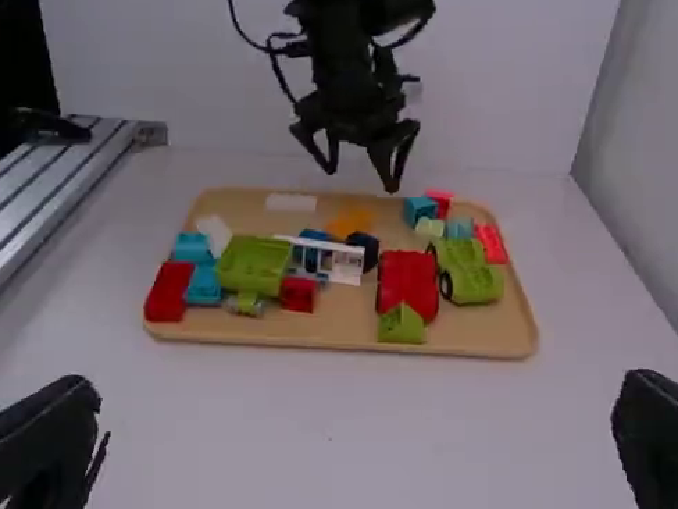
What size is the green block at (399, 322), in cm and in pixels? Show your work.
Physical span: about 4.0 cm
Endpoints: (379, 322), (423, 322)
Apparent span = 423 - 379 = 44 px
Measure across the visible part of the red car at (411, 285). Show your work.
Physical span: about 5.7 cm
Endpoints: (378, 283), (435, 288)
Apparent span = sqrt((435 - 378)^2 + (288 - 283)^2) = 57 px
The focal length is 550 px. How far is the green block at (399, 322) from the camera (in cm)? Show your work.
Depth = focal length * physical span / apparent span = 550 * 4.0 / 44 = 50.0 cm
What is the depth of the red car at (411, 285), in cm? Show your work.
Depth = focal length * physical span / apparent span = 550 * 5.7 / 57 = 55.0 cm
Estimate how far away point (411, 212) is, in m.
0.674
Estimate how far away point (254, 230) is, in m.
0.646
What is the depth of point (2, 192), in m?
0.621
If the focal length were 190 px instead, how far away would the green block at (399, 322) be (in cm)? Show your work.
Depth = focal length * physical span / apparent span = 190 * 4.0 / 44 = 17.3 cm
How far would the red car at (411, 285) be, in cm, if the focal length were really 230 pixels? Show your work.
Depth = focal length * physical span / apparent span = 230 * 5.7 / 57 = 23.0 cm
